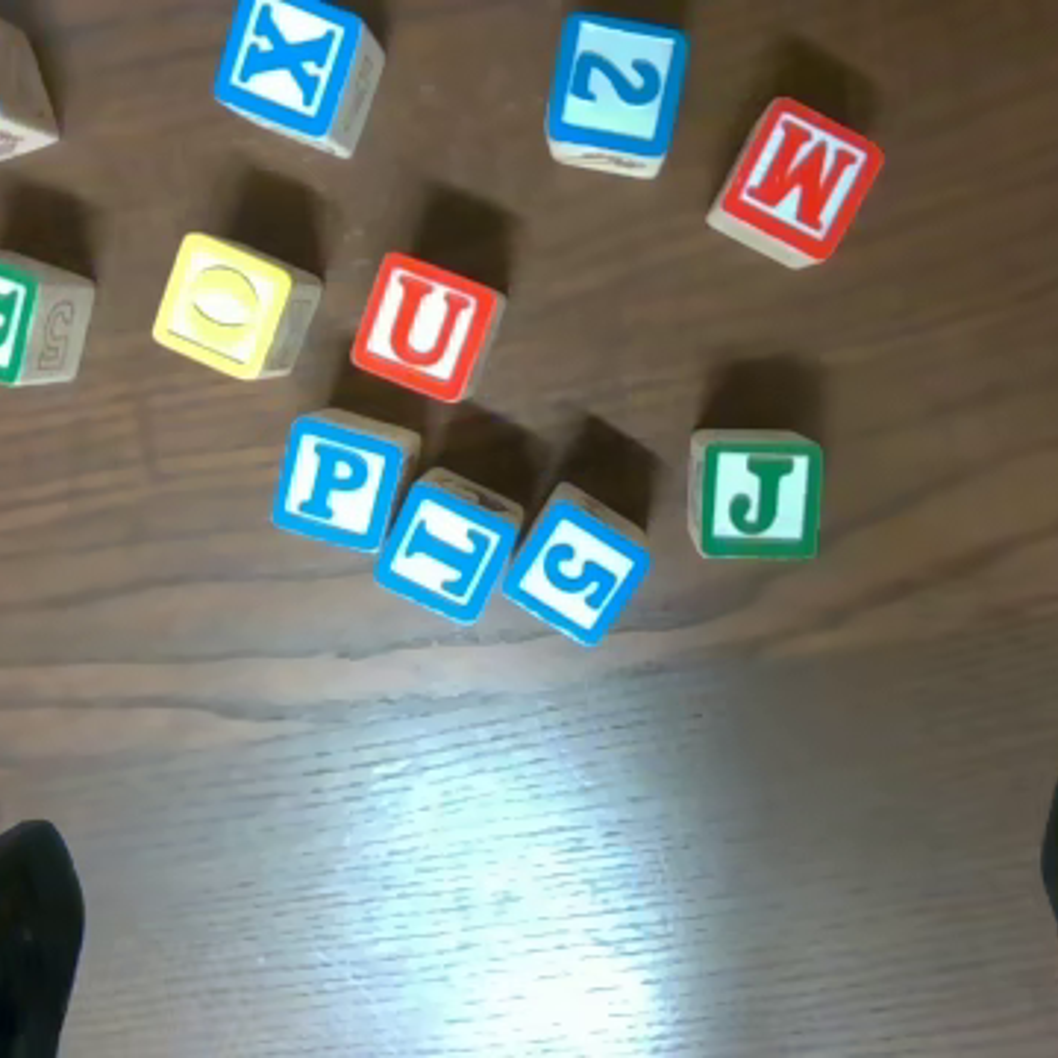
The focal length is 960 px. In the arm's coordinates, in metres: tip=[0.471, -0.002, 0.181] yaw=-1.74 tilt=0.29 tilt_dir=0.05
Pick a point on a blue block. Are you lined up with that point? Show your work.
Blue block: pixel (580, 568)
Where the gripper would land: (569, 571)
Gap right in the picture ~ 0.002 m
Gap up in the picture ~ 0.001 m
Picture right, in the arm's axes = (cos(yaw), sin(yaw)) = (cos(-1.74), sin(-1.74)) = (-0.168, -0.986)
Picture up, in the arm's axes = (-sin(yaw), cos(yaw)) = (0.986, -0.168)
Move = gap right * picture right + gap up * picture up = 0.002 * (-0.168, -0.986) + 0.001 * (0.986, -0.168) = (0.001, -0.002) m
New position = tip + move = (0.471, -0.002) + (0.001, -0.002) = (0.472, -0.004) m
Length of the move = sqrt(0.001**2 + (-0.002)**2) = 0.002 m
Lined up (within 0.02 m)? 0.002 < 0.02, so yes
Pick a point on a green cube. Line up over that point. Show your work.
Green cube: pixel (756, 468)
Where the gripper would land: (569, 571)
Gap right in the picture ~ 0.047 m
Gap up in the picture ~ 0.028 m
Picture right, in the arm's axes = (cos(yaw), sin(yaw)) = (cos(-1.74), sin(-1.74)) = (-0.168, -0.986)
Picture up, in the arm's axes = (-sin(yaw), cos(yaw)) = (0.986, -0.168)
Move = gap right * picture right + gap up * picture up = 0.047 * (-0.168, -0.986) + 0.028 * (0.986, -0.168) = (0.020, -0.051) m
New position = tip + move = (0.471, -0.002) + (0.020, -0.051) = (0.491, -0.053) m
Length of the move = sqrt(0.020**2 + (-0.051)**2) = 0.055 m
Lined up before moving (within 0.02 m)? 0.055 >= 0.02, so no
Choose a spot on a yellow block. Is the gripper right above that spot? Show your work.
Yellow block: pixel (227, 292)
Where the gripper would land: (569, 571)
Gap right in the picture ~ -0.088 m
Gap up in the picture ~ 0.071 m
Picture right, in the arm's axes = (cos(yaw), sin(yaw)) = (cos(-1.74), sin(-1.74)) = (-0.168, -0.986)
Picture up, in the arm's axes = (-sin(yaw), cos(yaw)) = (0.986, -0.168)
Move = gap right * picture right + gap up * picture up = -0.088 * (-0.168, -0.986) + 0.071 * (0.986, -0.168) = (0.085, 0.075) m
New position = tip + move = (0.471, -0.002) + (0.085, 0.075) = (0.556, 0.073) m
Length of the move = sqrt(0.085**2 + 0.075**2) = 0.113 m
Lined up (within 0.02 m)? 0.113 >= 0.02, so no
